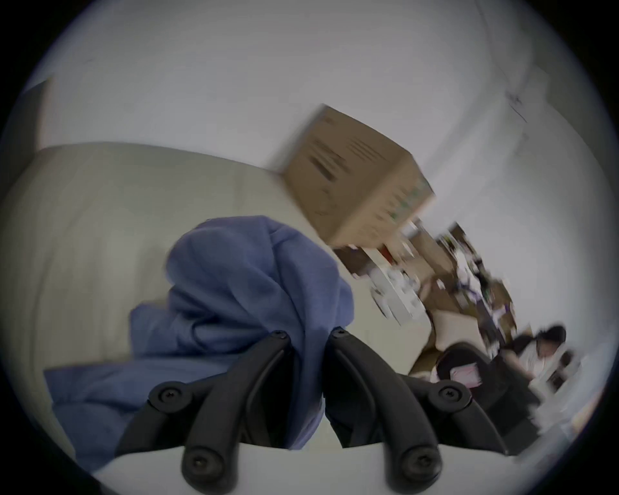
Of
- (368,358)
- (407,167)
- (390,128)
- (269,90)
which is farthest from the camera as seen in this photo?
(390,128)

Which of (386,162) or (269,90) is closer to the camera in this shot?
(386,162)

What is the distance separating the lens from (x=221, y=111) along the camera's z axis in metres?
0.623

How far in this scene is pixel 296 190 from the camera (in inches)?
33.56

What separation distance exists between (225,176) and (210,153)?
8.21 inches

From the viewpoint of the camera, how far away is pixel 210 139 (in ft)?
2.300

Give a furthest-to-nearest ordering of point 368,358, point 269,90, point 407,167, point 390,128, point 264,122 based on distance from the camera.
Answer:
point 390,128, point 264,122, point 269,90, point 407,167, point 368,358

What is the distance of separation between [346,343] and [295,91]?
103.3 cm

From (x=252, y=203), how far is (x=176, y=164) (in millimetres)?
369

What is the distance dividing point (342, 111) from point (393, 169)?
65.0 centimetres

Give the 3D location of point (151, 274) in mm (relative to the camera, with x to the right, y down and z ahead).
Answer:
(-328, 54, 285)

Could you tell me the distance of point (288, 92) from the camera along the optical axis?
26.87 inches

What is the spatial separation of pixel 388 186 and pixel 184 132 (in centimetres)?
90.8

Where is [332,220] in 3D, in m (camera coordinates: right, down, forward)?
(0.089, -0.107, 0.707)

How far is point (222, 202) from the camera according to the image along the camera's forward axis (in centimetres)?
58.4

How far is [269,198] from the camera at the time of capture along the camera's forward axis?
78.8 cm

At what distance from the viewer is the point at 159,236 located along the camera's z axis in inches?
13.77

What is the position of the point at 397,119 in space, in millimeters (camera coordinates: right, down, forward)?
(645, -952, 1030)

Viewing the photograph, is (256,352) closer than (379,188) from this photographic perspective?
Yes

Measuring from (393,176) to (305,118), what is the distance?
0.635 m

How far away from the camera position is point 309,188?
2.611ft

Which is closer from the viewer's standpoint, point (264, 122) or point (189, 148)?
point (189, 148)

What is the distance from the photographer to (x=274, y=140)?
88.5 centimetres
